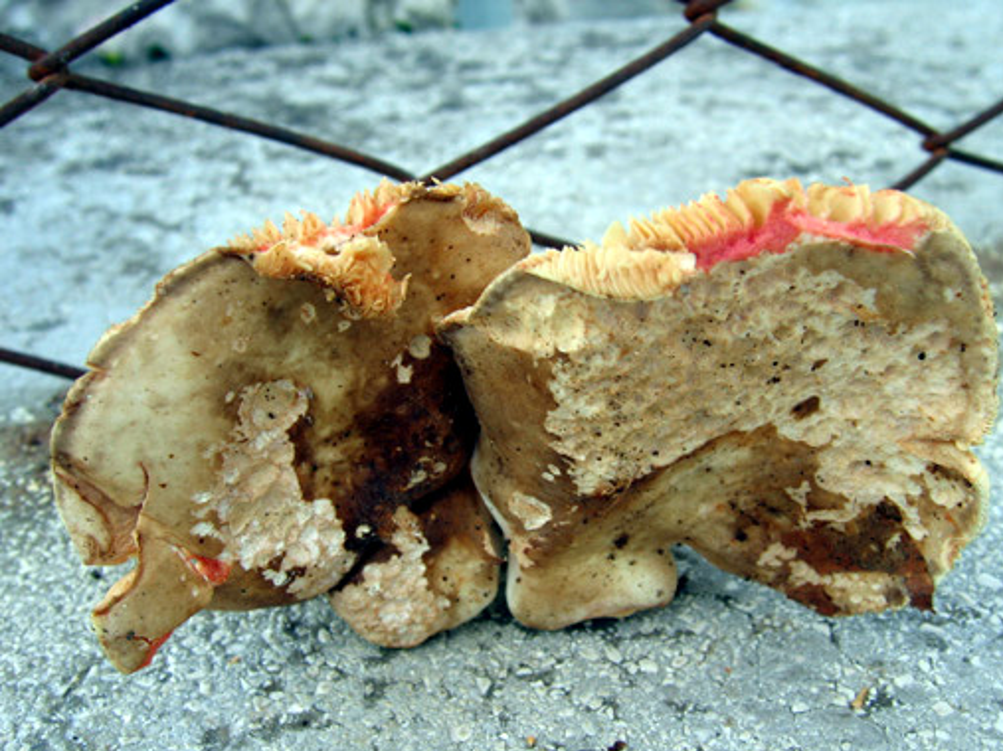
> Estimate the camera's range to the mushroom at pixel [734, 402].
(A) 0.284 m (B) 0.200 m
(A)
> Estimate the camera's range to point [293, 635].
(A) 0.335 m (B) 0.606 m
(A)
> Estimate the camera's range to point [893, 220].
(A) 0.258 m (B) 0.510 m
(A)
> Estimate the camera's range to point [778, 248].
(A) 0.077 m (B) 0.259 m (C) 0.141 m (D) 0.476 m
(B)
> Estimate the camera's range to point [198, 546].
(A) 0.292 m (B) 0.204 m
(A)
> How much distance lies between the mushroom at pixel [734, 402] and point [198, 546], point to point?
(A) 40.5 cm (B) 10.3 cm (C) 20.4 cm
(B)
